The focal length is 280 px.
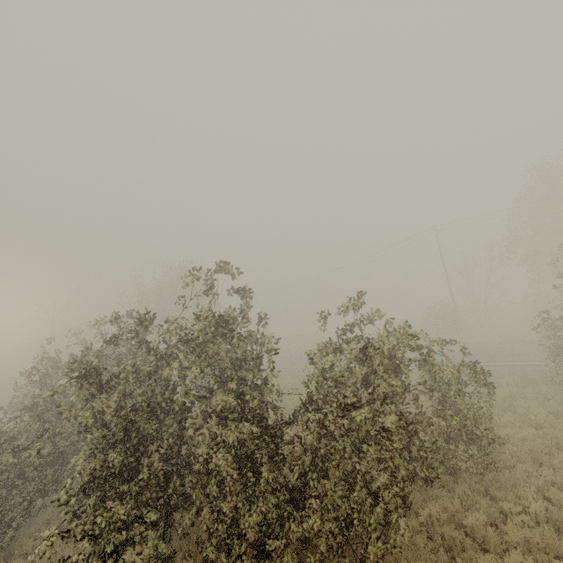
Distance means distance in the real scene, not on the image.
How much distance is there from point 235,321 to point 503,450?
31.7ft

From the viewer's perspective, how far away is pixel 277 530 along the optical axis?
19.3 feet

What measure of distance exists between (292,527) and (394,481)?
2.32 meters

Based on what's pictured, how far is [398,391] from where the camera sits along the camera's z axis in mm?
6348

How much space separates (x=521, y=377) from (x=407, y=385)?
1240cm

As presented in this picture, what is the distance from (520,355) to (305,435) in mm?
18445

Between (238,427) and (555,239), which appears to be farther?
(555,239)

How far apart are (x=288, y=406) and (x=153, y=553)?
13.3 metres

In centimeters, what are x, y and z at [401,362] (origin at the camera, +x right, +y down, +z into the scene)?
(295, 200, 691)

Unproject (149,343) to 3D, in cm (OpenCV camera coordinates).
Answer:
(-370, 174, 791)

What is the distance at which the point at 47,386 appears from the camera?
12.6m

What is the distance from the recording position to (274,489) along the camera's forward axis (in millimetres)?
6762

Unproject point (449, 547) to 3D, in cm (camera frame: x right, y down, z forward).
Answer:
(377, 596, 630)

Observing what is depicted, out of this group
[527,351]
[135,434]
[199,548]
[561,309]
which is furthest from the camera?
[527,351]

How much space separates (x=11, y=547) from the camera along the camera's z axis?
9219mm

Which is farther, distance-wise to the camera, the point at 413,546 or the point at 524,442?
the point at 524,442

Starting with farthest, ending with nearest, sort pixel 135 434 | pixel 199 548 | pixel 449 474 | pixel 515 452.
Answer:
pixel 515 452 → pixel 449 474 → pixel 135 434 → pixel 199 548

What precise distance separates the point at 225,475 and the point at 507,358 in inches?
781

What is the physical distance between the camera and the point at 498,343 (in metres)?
22.1

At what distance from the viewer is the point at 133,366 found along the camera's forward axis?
7.32 metres

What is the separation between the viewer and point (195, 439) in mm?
7988

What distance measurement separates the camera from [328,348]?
25.7 ft

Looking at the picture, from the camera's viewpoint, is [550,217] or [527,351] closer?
[527,351]
